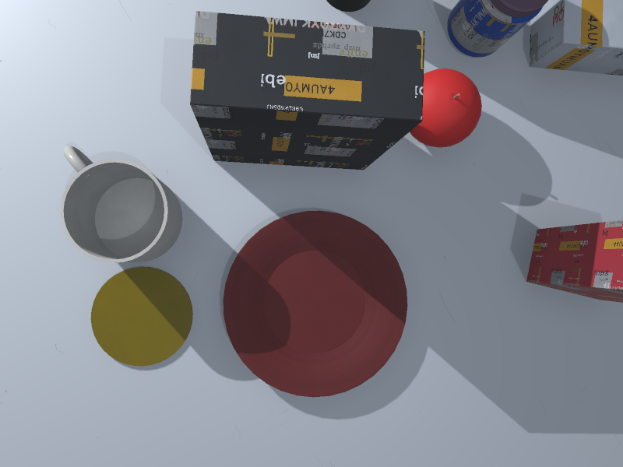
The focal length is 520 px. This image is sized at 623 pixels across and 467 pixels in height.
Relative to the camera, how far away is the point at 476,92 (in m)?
0.517

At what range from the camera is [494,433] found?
56.9 centimetres

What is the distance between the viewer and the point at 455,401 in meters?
0.566

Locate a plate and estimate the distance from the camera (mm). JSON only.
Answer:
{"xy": [315, 303], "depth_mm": 551}

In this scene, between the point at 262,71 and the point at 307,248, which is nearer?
the point at 262,71

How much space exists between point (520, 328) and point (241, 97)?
409 mm

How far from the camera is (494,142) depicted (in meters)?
0.585

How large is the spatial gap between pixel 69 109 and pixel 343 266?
1.076 ft

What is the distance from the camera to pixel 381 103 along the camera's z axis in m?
0.364

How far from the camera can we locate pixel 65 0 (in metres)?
0.544

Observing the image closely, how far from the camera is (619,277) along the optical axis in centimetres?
43.5

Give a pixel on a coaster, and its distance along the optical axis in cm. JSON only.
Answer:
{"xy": [142, 316], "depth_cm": 53.2}

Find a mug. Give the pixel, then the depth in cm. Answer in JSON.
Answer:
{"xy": [118, 210], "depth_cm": 53.5}

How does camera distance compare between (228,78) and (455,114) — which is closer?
(228,78)

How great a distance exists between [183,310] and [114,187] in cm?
14.4

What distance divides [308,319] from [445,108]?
25.3cm

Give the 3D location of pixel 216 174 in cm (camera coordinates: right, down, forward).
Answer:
(-10.1, -6.2, 55.1)

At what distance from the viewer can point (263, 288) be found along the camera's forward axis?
21.47 inches

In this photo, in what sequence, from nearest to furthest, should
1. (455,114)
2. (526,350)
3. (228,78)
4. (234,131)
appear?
1. (228,78)
2. (234,131)
3. (455,114)
4. (526,350)

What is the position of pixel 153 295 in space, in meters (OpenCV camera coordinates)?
(-0.162, 0.063, 0.534)

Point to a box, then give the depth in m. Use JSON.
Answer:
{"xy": [304, 89], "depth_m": 0.359}
